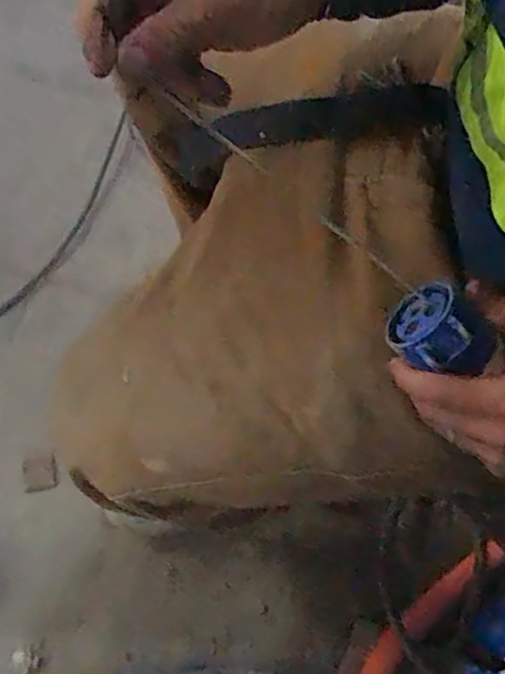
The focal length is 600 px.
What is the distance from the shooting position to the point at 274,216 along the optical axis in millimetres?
434

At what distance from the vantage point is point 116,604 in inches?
31.56

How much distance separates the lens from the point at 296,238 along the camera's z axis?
1.402ft

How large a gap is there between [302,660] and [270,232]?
593 millimetres

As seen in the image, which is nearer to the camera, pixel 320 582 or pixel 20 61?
pixel 320 582

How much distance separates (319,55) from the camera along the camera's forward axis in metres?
0.456

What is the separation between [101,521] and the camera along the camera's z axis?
0.836 m

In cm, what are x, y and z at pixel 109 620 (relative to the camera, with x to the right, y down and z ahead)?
(-19.2, 38.0, 79.1)

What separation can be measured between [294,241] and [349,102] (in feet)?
0.381

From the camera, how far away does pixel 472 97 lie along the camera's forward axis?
0.340 m

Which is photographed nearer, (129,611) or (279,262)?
(279,262)

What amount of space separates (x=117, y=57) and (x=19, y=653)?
2.529ft

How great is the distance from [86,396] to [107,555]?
0.490 m

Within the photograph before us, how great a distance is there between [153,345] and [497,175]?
0.764ft

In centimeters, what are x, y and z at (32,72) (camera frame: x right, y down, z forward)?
(-35.0, -41.9, 99.1)

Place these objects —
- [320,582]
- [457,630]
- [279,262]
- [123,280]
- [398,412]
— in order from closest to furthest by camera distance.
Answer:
[398,412] < [279,262] < [457,630] < [320,582] < [123,280]

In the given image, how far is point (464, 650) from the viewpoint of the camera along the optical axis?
0.723m

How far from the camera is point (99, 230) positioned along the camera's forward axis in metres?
0.942

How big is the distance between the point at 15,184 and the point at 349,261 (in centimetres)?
73.9

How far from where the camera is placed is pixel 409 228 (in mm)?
424

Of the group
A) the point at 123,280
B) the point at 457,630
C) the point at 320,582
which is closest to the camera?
the point at 457,630

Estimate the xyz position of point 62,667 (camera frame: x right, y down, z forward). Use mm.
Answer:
(-245, 427, 759)

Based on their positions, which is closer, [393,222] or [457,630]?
[393,222]
